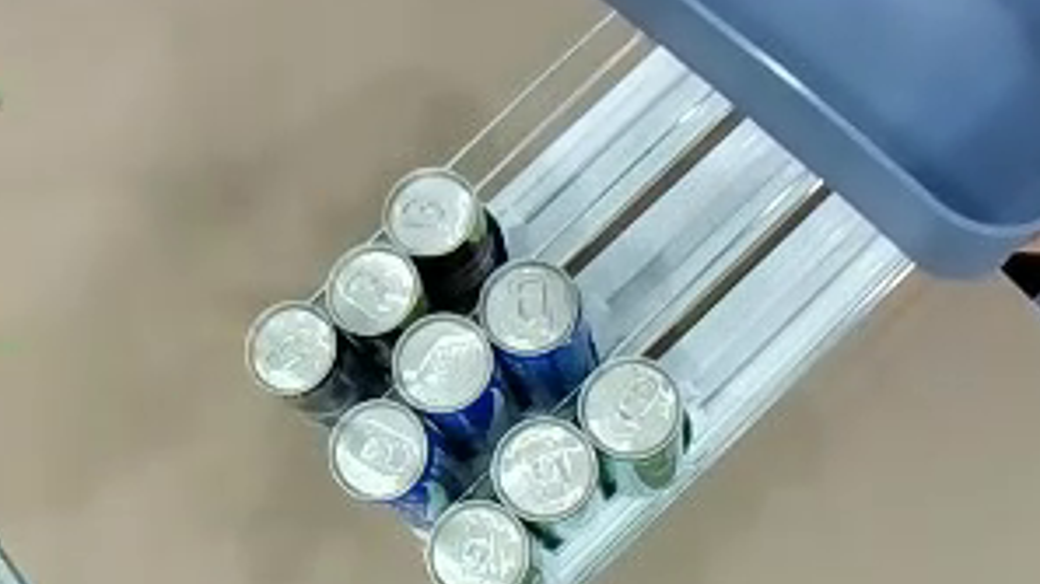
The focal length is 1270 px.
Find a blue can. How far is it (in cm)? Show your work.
Location: (446, 361)
Endpoints: (421, 414), (491, 350)
Apparent size = √((491 − 421)² + (414 − 350)²) = 95 px
Actual size ≈ 4.7 cm
Distance from the camera = focal length × actual size / apparent size = 1270 × 4.7 / 95 = 62.8 cm
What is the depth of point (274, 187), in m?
0.829
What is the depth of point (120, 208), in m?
0.848
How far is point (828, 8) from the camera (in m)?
0.548
